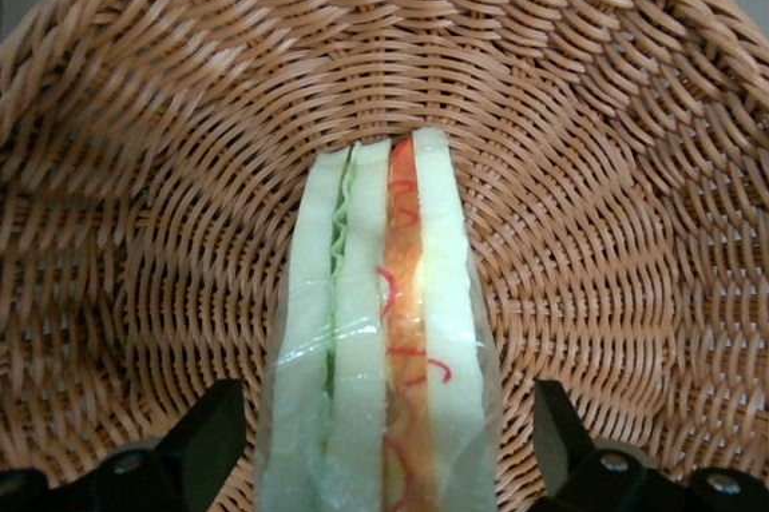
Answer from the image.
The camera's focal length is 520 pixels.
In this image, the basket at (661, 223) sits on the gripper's right.
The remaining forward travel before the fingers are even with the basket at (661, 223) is 1.8 in.
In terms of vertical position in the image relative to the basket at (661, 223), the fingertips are further down.
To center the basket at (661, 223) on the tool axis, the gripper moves 4.0 in to the right and 1.8 in up.
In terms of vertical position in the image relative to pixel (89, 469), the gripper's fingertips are further up.
